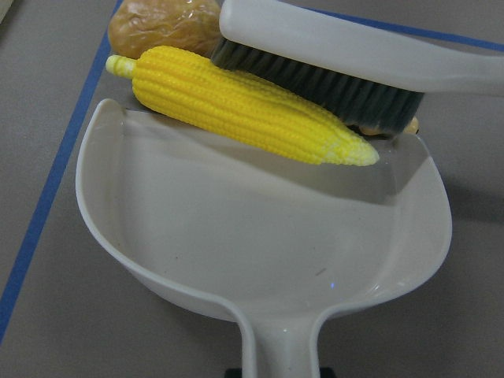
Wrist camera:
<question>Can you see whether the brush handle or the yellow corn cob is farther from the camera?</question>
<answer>the yellow corn cob</answer>
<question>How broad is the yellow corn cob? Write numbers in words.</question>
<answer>four centimetres</answer>
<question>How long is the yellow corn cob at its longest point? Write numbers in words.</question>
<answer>twenty centimetres</answer>
